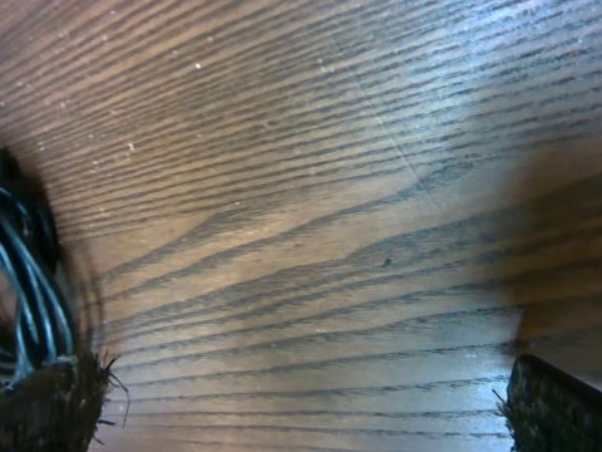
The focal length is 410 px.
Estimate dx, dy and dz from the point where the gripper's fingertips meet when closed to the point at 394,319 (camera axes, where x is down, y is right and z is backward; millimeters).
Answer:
(-7, 24, -21)

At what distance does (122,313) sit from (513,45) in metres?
0.17

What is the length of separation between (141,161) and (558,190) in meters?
0.13

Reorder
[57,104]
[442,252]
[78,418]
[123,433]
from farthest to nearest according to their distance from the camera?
[123,433] → [57,104] → [442,252] → [78,418]

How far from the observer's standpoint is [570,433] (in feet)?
0.23

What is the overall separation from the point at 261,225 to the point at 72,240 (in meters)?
0.10

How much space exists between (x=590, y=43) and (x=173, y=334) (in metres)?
0.16

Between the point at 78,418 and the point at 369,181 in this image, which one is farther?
the point at 369,181

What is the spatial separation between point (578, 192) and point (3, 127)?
22.0 cm

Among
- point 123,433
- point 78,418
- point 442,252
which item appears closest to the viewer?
point 78,418

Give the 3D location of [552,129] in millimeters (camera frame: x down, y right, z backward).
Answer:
(-21, 56, -87)

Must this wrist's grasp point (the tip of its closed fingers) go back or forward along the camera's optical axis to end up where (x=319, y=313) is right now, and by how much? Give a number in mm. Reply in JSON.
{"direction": "forward", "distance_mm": 33}

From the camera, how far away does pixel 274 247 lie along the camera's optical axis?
0.13 m

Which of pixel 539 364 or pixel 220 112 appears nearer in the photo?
pixel 539 364

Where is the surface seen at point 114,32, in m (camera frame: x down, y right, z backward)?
(-0.066, -0.064, -0.139)

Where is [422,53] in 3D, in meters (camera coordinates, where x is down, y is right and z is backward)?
(-0.041, 0.029, -0.096)

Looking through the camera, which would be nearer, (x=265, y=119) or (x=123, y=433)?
(x=265, y=119)

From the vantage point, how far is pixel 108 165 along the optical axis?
0.515 feet

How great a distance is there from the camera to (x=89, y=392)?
0.280ft

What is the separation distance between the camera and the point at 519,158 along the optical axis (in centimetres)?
9.2

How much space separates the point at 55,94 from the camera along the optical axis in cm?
16.2

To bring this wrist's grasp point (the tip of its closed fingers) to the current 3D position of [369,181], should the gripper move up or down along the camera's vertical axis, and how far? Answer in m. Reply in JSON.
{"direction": "up", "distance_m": 0.046}

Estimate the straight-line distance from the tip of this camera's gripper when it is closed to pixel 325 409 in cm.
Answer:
5.0

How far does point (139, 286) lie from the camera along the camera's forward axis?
16.6 cm

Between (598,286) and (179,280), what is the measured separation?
0.13 metres

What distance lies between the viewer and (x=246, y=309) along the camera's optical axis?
0.14 m

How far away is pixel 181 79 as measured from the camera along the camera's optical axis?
131 mm
